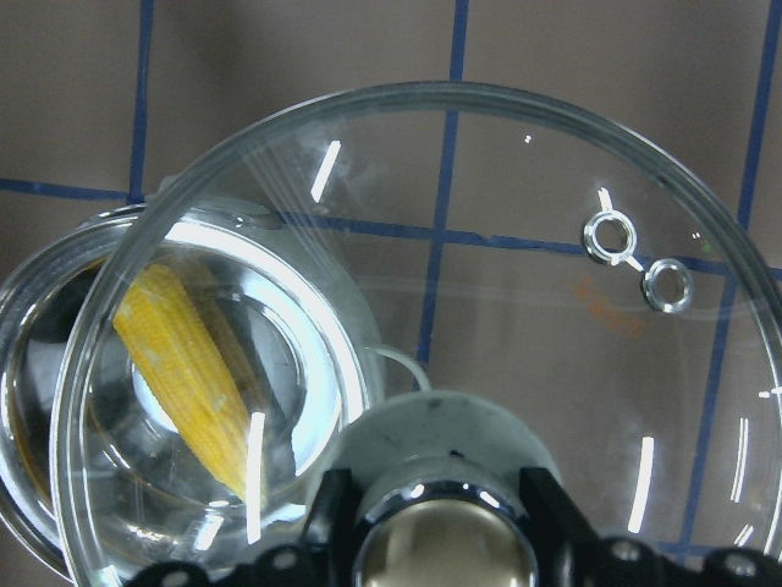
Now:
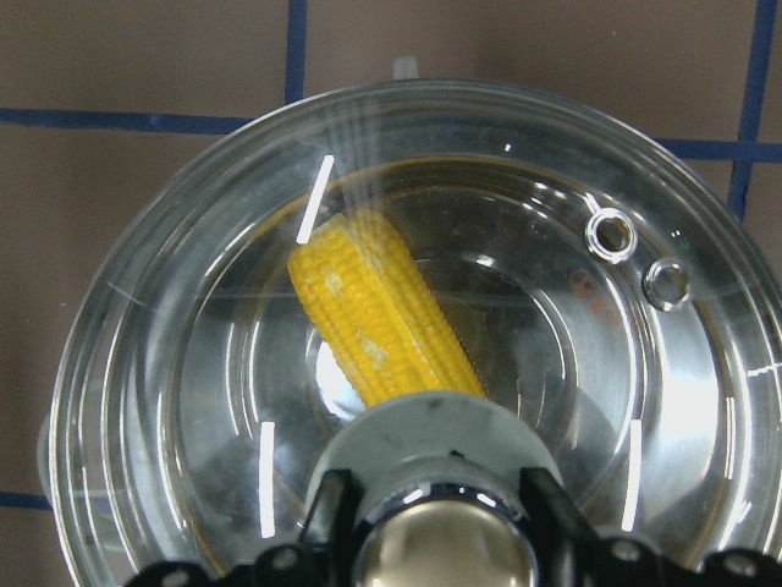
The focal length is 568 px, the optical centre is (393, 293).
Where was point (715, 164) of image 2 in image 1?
[417, 241]
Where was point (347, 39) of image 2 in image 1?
[174, 142]
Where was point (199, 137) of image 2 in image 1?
[68, 200]
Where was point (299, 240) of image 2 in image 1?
hidden
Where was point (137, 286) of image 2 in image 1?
out of view
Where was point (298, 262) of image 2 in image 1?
hidden
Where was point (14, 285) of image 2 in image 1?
out of view
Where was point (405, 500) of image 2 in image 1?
moved
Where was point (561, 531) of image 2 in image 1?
on the gripper
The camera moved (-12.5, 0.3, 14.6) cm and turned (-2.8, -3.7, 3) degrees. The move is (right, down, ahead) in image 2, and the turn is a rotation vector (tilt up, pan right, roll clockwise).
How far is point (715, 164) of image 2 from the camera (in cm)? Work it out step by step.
Same point in image 1: (417, 241)
Lens distortion: small
Corrected for the turn = (417, 241) rotated by (2.8, 3.7, -3) degrees = (451, 210)
Shift in x = 451 - 715 = -264 px
Pixels from centre = 451 - 393 = 58 px
Depth = (focal length × move right - pixels from centre × move ahead) / shift = (568 × (-12.5) - 58 × 14.6) / (-264) = (-7100 - 846.8) / (-264) = -7946.8 / (-264) = 30.1 cm
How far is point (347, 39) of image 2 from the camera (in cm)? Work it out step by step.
Same point in image 1: (174, 142)
Lens distortion: small
Corrected for the turn = (174, 142) rotated by (2.8, 3.7, -3) degrees = (204, 126)
Shift in x = 204 - 347 = -143 px
Pixels from centre = 204 - 393 = -189 px
Depth = (focal length × move right - pixels from centre × move ahead) / shift = (568 × (-12.5) - (-189) × 14.6) / (-143) = (-7100 - (-2759.4)) / (-143) = -4340.6 / (-143) = 30.4 cm
